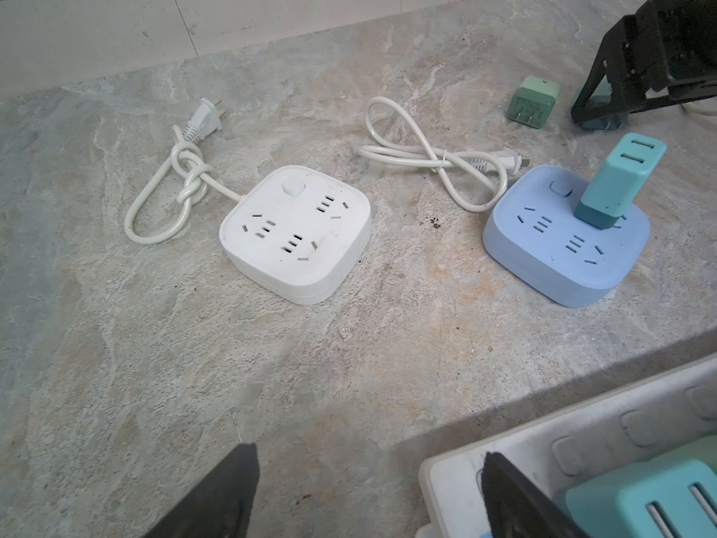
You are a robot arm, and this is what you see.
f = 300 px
From the wrist camera, does the teal plug at x=624, y=172 show up left or right of the gripper? right
To aim the TCP right at the teal plug at x=624, y=172, is that up or down in the image? up
you need to point at the blue block at x=651, y=496 - up or down in your camera picture? down
In gripper-forward terms, how far away is the teal plug at x=624, y=172 from the tips? Give it in cm. No need to be exact. Number only. 13
right shift needed to reach the blue block at x=651, y=496? yes
What's the depth to the blue block at x=651, y=496? Give it in cm. No need to be exact. Number only. 10
